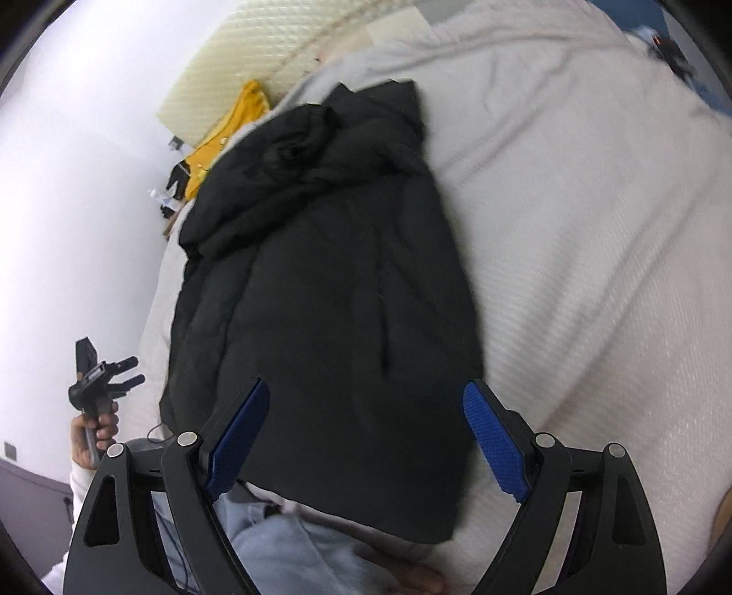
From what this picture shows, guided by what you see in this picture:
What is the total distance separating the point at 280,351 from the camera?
0.270 meters

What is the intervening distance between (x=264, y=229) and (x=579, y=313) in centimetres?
40.0

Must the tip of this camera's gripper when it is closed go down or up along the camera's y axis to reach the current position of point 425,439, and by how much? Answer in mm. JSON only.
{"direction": "down", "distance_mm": 55}

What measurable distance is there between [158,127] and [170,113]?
263 millimetres

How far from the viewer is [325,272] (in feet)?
0.934

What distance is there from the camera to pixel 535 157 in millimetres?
223

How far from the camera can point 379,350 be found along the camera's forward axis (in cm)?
21.9

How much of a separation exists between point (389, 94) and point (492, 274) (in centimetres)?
35.5

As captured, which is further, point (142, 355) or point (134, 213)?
point (134, 213)

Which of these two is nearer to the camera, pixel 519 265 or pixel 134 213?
pixel 519 265

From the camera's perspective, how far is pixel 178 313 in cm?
51.6

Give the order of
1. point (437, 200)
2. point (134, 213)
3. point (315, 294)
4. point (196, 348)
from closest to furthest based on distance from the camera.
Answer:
point (437, 200) → point (315, 294) → point (196, 348) → point (134, 213)

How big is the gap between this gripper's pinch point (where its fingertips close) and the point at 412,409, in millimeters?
76

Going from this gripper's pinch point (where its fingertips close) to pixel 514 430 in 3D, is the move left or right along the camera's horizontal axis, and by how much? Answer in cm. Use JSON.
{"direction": "right", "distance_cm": 4.7}

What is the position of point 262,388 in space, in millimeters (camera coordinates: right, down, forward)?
(-42, 34, 106)

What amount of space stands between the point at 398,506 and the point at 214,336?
1.087ft

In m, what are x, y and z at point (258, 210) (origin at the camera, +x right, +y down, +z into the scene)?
(-0.152, -0.135, 0.367)

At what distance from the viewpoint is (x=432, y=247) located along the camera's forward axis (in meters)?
0.230

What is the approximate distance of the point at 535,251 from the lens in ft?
0.648

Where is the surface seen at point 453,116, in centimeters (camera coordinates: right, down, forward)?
(12.9, -27.3, 32.8)

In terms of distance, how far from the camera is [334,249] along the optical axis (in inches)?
11.52

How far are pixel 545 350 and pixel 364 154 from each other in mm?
270

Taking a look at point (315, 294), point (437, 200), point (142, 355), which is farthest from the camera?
point (142, 355)

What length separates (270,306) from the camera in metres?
0.305

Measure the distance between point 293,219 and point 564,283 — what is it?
13.00 inches

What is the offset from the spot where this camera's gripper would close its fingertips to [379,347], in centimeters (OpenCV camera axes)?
(1.1, -0.3, 9.1)

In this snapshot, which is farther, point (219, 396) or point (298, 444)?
point (219, 396)
